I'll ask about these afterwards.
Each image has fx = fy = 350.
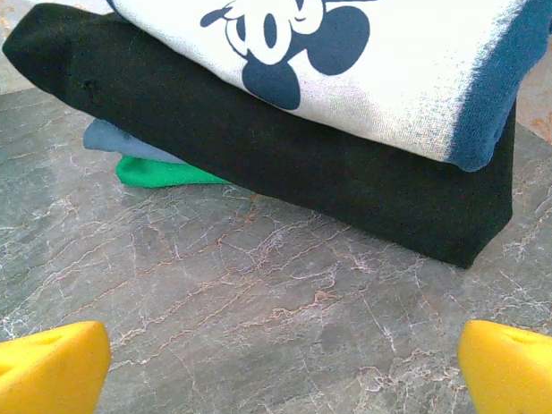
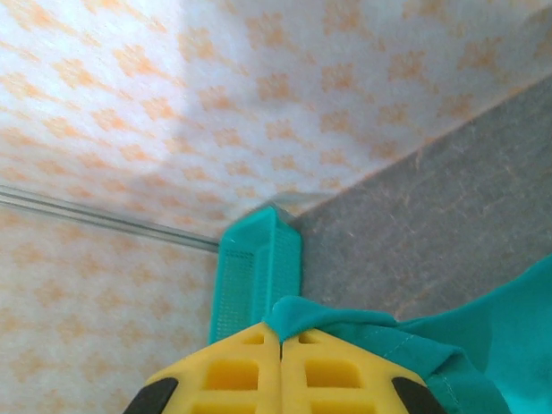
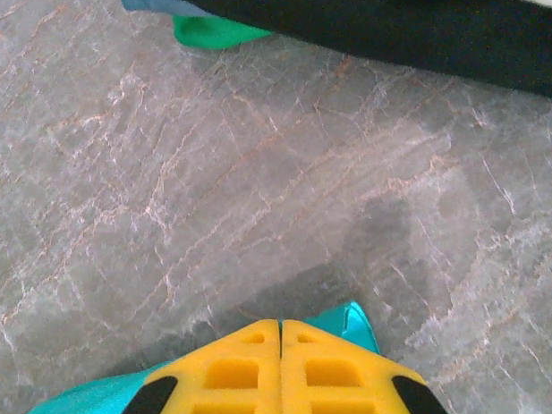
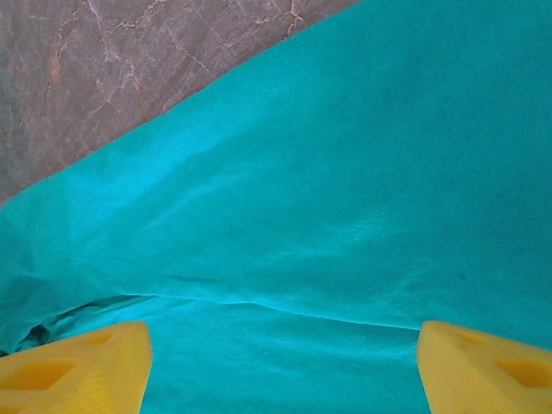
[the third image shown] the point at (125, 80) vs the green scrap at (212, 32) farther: the point at (125, 80)
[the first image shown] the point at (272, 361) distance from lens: 0.16m
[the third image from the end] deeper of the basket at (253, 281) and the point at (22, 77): the basket at (253, 281)
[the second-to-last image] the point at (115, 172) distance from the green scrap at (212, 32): 0.11m
